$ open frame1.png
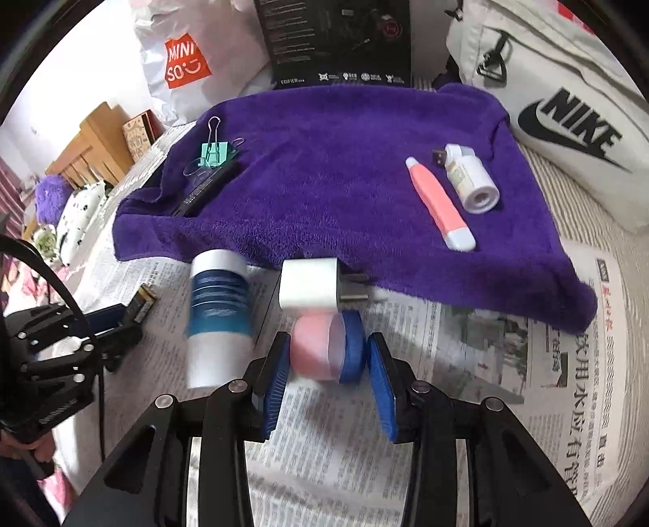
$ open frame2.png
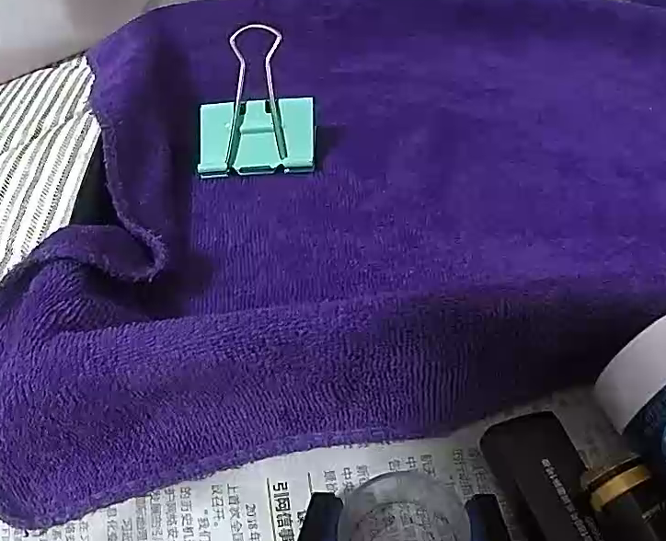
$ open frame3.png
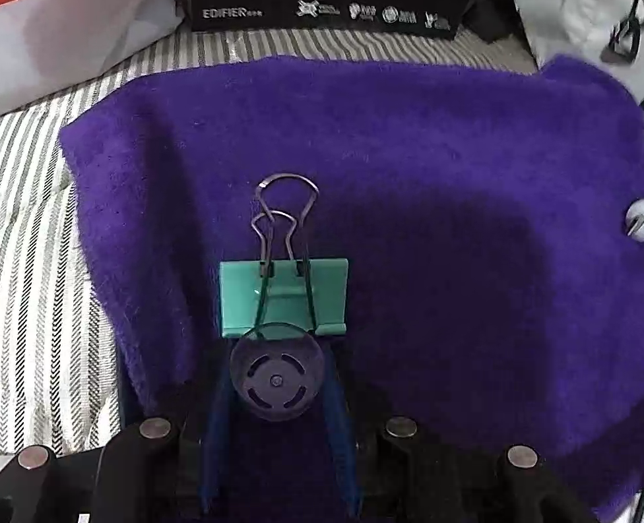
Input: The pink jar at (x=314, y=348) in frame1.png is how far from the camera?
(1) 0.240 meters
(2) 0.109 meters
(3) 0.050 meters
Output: (2)
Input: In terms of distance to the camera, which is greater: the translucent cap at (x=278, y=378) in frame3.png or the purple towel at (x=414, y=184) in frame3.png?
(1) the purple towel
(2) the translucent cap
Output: (1)
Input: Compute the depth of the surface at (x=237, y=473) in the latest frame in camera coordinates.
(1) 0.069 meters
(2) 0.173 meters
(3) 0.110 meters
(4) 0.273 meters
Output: (3)
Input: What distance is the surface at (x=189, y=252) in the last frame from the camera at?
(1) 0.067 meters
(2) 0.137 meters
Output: (2)
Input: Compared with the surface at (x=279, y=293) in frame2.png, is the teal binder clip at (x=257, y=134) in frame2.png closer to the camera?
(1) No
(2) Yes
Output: (1)
